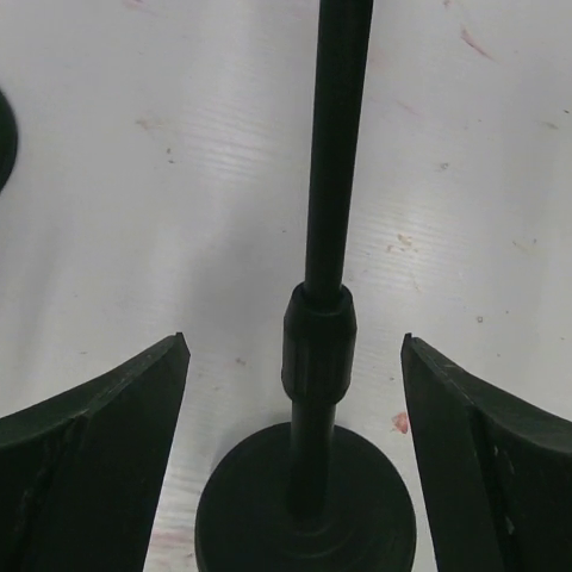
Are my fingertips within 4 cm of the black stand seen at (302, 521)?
No.
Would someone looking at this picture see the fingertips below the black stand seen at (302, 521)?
No.
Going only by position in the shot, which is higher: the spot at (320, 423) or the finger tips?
The finger tips.
